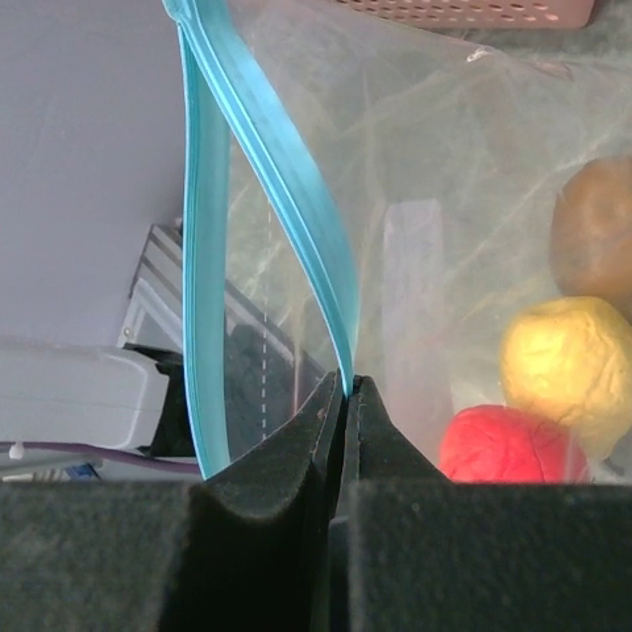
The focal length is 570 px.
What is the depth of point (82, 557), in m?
0.030
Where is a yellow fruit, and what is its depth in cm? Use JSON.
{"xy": [576, 369], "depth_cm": 25.0}
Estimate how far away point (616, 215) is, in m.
0.277
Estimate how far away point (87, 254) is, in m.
0.619
